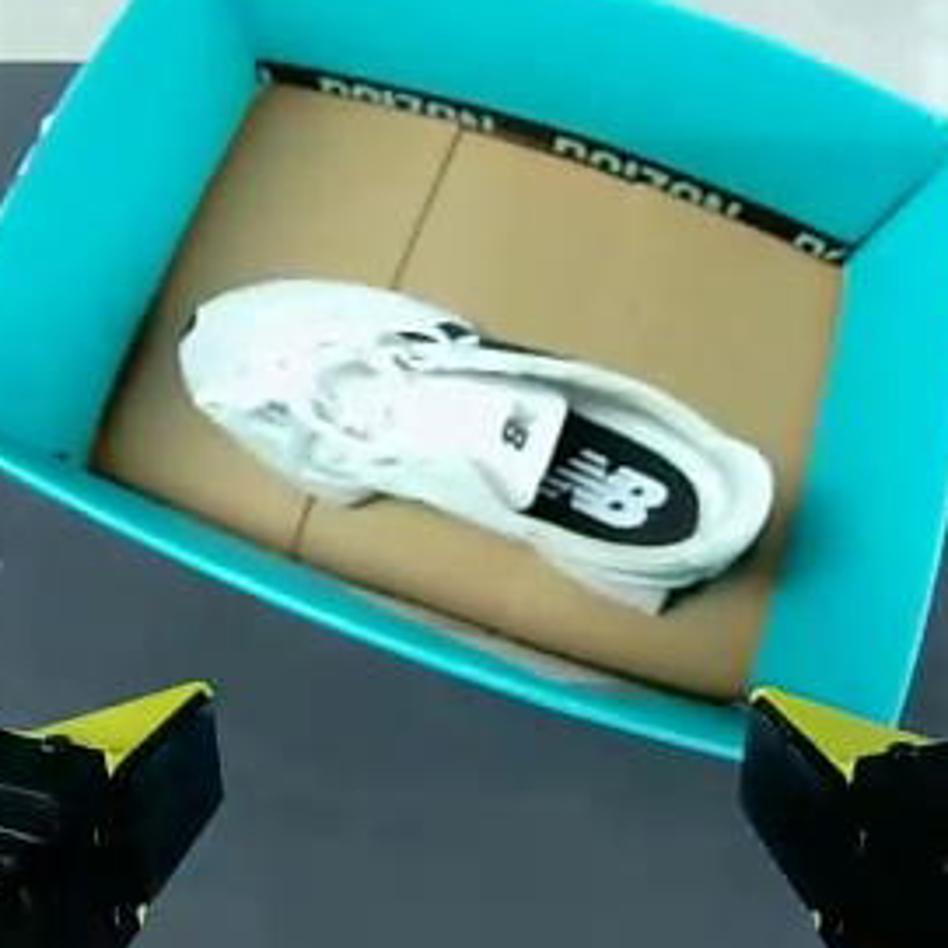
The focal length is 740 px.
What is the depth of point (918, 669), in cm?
37.4
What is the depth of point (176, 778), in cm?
8.8
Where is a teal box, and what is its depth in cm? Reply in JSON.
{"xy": [613, 68], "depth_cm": 32.9}
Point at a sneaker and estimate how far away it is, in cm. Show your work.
Location: (358, 393)
Edge pixels: (445, 512), (502, 346)
Size in the image = √((502 - 445)² + (512 - 346)²) = 176 px
Physical size ≈ 7.2 cm
Distance = focal length · physical size / size in the image = 740 · 7.2 / 176 = 30.3 cm
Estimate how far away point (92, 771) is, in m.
0.069
